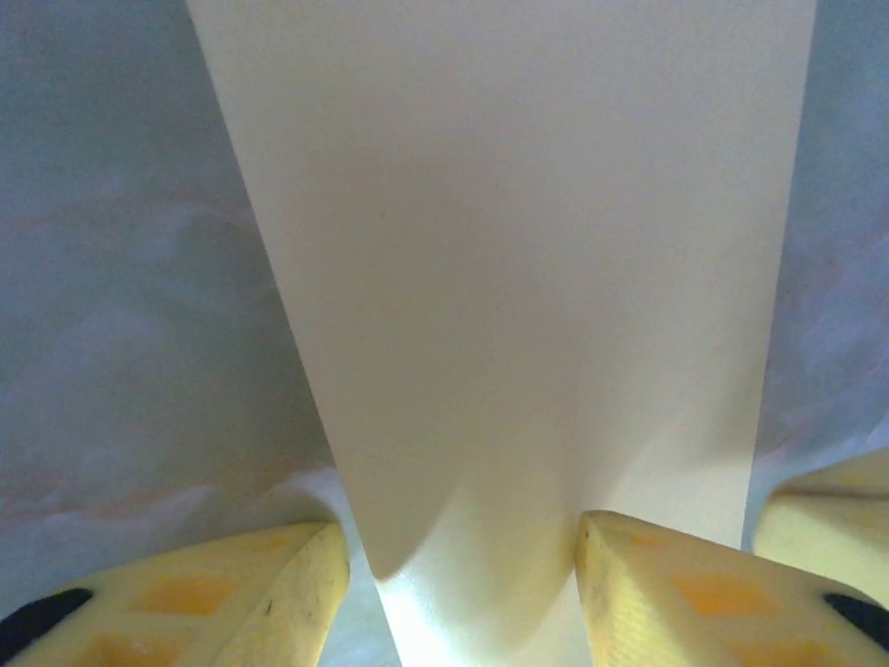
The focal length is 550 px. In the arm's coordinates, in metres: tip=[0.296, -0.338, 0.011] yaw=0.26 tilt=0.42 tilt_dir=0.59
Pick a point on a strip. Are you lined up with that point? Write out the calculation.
Strip: at (513, 280)
Where the gripper would land: (446, 496)
Error right in the picture ≈ 0.011 m
Error up in the picture ≈ 0.040 m
Picture right, in the arm's axes = (cos(yaw), sin(yaw)) = (cos(0.26), sin(0.26)) = (0.966, 0.257)
Picture up, in the arm's axes = (-sin(yaw), cos(yaw)) = (-0.257, 0.966)
Move = error right · picture right + error up · picture up = 0.011 · (0.966, 0.257) + 0.040 · (-0.257, 0.966) = (0.000, 0.041) m
Goal = tip + move = (0.296, -0.338) + (0.000, 0.041) = (0.296, -0.297) m
Length of the move = √(0.000² + 0.041²) = 0.041 m
Lined up (within 0.02 m)? 0.041 ≥ 0.02, so no
